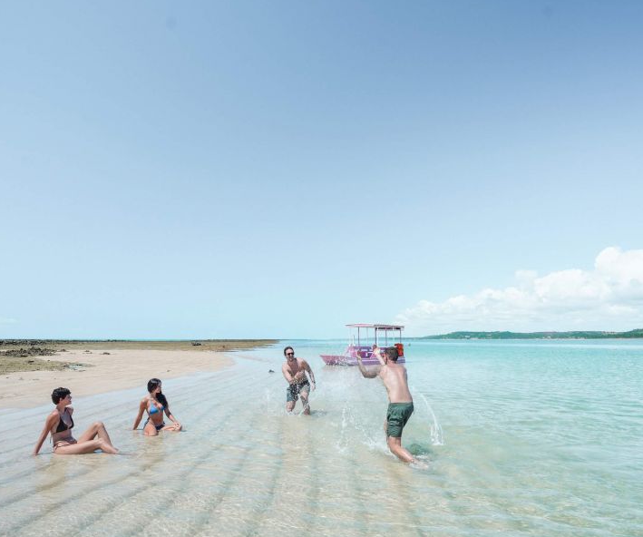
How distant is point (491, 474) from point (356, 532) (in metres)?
4.46

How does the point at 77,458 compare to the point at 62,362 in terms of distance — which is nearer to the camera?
the point at 77,458

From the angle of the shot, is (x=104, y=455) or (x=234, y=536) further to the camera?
(x=104, y=455)

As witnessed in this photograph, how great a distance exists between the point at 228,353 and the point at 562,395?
53924 millimetres

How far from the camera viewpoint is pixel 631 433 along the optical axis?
13699 mm

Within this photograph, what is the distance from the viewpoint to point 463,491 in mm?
7885

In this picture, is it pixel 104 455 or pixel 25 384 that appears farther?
pixel 25 384

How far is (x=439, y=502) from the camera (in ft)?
23.7

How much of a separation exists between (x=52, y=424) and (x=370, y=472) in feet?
23.6

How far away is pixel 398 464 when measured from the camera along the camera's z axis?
9.43 metres

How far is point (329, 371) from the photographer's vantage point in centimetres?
3745

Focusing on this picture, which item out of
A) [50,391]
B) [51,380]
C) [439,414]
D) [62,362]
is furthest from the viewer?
[62,362]

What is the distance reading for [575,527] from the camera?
662cm

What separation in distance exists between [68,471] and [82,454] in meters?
1.31

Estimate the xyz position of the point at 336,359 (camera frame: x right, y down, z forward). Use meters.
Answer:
(1.26, 8.55, 38.83)

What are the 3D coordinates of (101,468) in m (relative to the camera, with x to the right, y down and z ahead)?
(-4.48, 4.06, 8.25)

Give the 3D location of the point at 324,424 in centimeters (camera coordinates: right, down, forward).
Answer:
(5, 518, 1386)

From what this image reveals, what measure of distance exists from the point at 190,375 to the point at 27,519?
23.4 meters

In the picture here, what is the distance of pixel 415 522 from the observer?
6326 mm

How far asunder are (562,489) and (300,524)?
5509mm

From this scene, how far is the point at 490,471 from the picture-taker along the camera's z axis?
926 cm

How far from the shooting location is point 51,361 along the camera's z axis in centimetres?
3557

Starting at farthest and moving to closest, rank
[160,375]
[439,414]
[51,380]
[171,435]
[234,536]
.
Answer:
[160,375]
[51,380]
[439,414]
[171,435]
[234,536]
